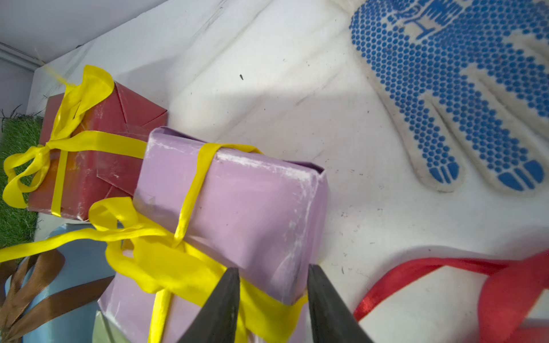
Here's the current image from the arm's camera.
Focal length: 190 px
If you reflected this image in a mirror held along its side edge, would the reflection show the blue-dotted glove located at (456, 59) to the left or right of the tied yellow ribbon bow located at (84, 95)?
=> left
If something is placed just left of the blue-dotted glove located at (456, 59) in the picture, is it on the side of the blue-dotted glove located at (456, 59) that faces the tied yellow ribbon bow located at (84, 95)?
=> yes
